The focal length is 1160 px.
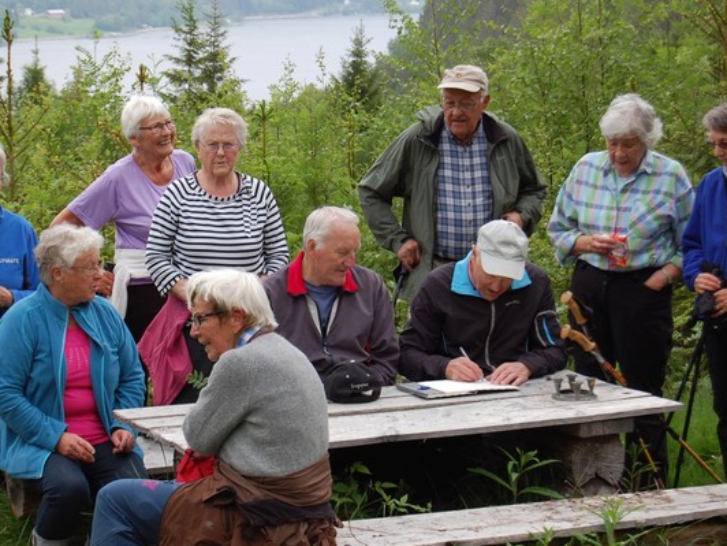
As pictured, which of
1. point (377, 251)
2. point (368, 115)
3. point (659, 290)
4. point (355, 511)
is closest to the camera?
point (355, 511)

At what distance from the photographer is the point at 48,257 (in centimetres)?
493

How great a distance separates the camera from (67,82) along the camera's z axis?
15.9 metres

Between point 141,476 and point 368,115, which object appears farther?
point 368,115

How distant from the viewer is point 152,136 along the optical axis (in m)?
6.00

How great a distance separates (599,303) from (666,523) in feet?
5.07

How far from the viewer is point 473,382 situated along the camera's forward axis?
542 centimetres

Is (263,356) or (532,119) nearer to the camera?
(263,356)

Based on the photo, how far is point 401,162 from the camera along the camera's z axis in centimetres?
629

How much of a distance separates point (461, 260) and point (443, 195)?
488 millimetres

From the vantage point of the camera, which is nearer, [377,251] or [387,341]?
[387,341]

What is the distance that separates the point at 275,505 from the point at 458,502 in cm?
186

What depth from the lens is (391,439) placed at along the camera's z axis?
15.1ft

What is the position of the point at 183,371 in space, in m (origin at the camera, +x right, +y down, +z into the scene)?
(-0.88, 0.48, 5.66)

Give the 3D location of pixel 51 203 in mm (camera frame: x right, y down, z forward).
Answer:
(-2284, -510, 8461)

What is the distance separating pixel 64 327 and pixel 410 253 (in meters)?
2.06

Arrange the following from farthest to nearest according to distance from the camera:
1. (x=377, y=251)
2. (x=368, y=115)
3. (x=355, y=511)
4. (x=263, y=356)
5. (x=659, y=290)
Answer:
(x=368, y=115), (x=377, y=251), (x=659, y=290), (x=355, y=511), (x=263, y=356)

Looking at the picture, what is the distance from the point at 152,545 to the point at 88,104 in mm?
8173

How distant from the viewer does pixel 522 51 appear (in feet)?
30.4

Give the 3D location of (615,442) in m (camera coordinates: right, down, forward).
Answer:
(1.12, 0.75, 5.18)

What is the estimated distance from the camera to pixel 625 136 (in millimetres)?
5637

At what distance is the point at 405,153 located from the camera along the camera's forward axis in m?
6.28

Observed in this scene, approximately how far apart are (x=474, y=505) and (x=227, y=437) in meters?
1.86
